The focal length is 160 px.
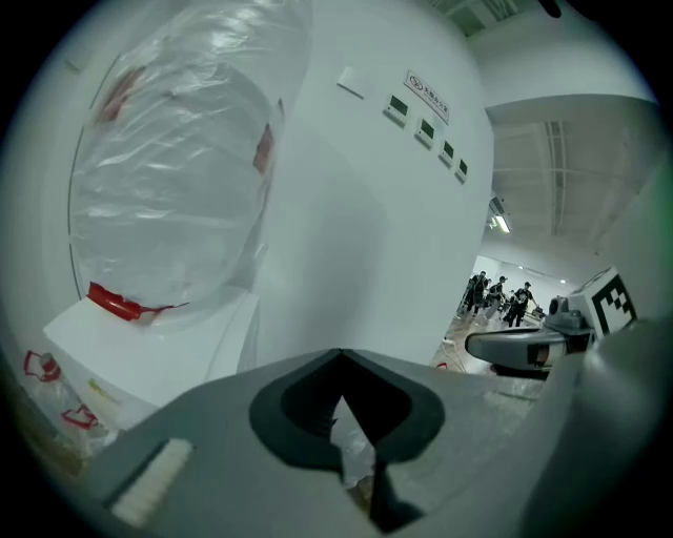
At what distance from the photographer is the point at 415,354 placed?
70.0 cm

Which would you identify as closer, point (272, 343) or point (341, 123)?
point (341, 123)

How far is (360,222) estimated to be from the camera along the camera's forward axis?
0.39m

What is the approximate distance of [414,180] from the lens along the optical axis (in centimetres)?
41.6

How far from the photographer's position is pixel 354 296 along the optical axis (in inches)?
17.81

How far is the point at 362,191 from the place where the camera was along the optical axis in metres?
0.37

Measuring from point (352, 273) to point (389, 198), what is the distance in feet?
0.77

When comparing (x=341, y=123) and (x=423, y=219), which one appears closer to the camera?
(x=341, y=123)

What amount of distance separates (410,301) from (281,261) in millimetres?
467

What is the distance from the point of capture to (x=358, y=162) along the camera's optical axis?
344mm

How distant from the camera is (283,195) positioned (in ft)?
1.02

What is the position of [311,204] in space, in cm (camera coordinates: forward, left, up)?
(33.8, 5.8, 14.6)

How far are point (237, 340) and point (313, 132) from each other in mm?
427

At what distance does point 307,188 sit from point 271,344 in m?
0.41

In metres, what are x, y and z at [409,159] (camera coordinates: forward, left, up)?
(0.390, -0.211, 0.326)

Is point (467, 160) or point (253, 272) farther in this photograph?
point (467, 160)

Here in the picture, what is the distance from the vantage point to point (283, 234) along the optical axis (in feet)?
1.10

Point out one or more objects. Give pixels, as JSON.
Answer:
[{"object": "container", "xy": [169, 178]}]
